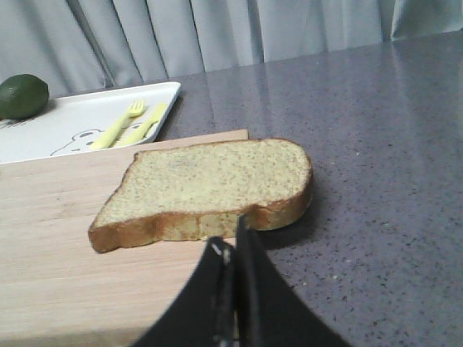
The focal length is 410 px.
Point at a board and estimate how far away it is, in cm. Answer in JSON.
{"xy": [38, 255], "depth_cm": 27.0}
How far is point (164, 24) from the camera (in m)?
0.730
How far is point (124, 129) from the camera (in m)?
0.521
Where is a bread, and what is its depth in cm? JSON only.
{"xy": [212, 183], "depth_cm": 28.0}
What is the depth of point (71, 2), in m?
0.715
